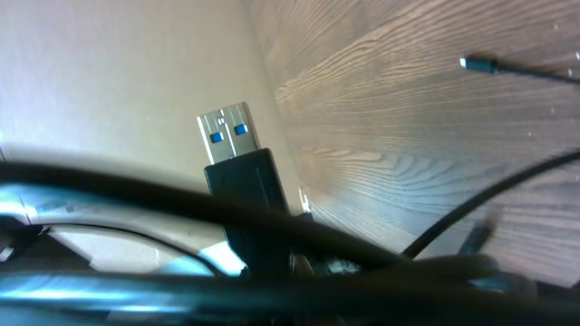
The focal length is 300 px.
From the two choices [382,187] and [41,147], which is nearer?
[382,187]

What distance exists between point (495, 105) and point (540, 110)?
3.4cm

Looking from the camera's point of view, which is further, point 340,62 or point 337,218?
point 337,218

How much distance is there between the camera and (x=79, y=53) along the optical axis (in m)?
0.720

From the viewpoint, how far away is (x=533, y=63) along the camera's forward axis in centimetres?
20.8

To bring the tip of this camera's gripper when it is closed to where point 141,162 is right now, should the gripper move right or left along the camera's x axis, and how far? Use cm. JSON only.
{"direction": "left", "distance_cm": 38.6}

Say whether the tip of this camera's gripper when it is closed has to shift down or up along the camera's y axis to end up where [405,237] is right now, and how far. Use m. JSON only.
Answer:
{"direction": "down", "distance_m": 0.080}

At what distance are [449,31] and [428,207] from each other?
209 mm

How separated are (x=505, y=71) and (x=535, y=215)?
0.403 feet

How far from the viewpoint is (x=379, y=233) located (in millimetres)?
515

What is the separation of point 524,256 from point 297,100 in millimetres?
509

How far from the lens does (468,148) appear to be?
28.4cm

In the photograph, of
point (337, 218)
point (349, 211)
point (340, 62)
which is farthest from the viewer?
point (337, 218)

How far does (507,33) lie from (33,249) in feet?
1.071

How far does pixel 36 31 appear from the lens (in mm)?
693

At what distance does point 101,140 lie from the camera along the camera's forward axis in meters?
0.746

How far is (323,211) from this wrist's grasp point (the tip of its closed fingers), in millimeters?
686

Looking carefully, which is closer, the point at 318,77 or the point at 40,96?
the point at 318,77

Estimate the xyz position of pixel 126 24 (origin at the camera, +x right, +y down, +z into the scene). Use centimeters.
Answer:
(-41.2, -34.9, 74.5)

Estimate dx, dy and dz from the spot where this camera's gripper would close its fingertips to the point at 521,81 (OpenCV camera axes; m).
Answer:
(0.176, -0.095, 0.124)

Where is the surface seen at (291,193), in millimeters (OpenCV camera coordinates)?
(11, 98, 903)

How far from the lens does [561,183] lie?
0.711ft

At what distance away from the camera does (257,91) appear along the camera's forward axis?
0.850 meters

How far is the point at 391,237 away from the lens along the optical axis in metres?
0.482

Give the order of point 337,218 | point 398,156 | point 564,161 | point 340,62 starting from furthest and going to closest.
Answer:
point 337,218, point 340,62, point 398,156, point 564,161

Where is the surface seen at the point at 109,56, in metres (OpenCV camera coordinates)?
(-0.452, -0.265, 0.739)

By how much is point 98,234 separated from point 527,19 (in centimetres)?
91.0
